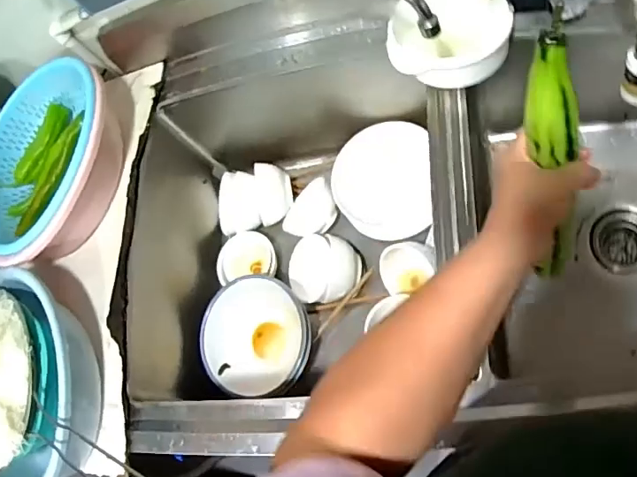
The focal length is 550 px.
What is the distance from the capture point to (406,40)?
659 mm

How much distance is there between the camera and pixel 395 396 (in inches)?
13.06

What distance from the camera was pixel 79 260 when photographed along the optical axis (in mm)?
804

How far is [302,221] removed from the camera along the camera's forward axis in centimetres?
95.8

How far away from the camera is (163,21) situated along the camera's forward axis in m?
0.821

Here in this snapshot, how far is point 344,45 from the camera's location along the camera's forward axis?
884 mm

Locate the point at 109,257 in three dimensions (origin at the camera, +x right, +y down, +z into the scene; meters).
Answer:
(-0.318, 0.022, 0.773)

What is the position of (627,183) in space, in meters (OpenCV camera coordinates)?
(0.515, -0.102, 0.813)

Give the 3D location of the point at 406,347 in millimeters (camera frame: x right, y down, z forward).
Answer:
(56, 71, 346)

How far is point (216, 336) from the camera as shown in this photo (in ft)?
2.988

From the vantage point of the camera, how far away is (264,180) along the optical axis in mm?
955

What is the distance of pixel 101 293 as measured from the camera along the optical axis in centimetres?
76.4
